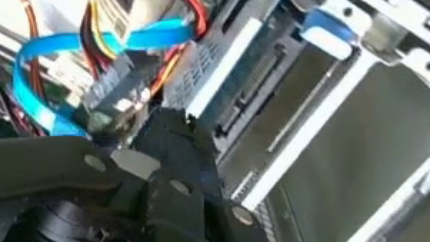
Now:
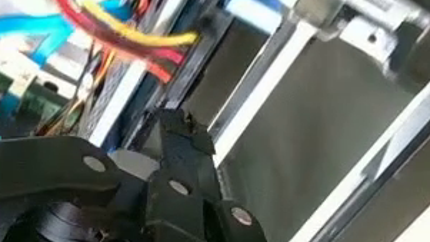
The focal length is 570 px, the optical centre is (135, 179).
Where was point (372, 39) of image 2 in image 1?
[429, 67]
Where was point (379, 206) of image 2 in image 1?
[429, 217]
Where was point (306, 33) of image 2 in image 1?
[369, 60]
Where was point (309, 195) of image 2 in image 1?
[352, 205]
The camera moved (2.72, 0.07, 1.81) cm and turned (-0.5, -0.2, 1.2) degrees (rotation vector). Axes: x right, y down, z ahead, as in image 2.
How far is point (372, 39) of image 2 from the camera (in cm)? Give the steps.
In image 1: (429, 67)
Lens distortion: small
With the camera's turn undone = (429, 67) rotated by (0.5, 0.2, -1.2) degrees = (430, 55)
Disparity in x = 430 - 372 = 58 px
Pixels from centre = 430 - 135 = 295 px
Depth = (focal length × move right - pixels from centre × move ahead) / disparity = (570 × 2.72 - 295 × 1.81) / 58 = (1550.4 - 533.95) / 58 = 1016.45 / 58 = 17.5 cm
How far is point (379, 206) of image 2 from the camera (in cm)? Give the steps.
In image 1: (429, 217)
Lens distortion: small
With the camera's turn undone = (429, 217) rotated by (0.5, 0.2, -1.2) degrees = (432, 206)
Disparity in x = 432 - 379 = 53 px
Pixels from centre = 432 - 135 = 297 px
Depth = (focal length × move right - pixels from centre × move ahead) / disparity = (570 × 2.72 - 297 × 1.81) / 53 = (1550.4 - 537.57) / 53 = 1012.83 / 53 = 19.1 cm
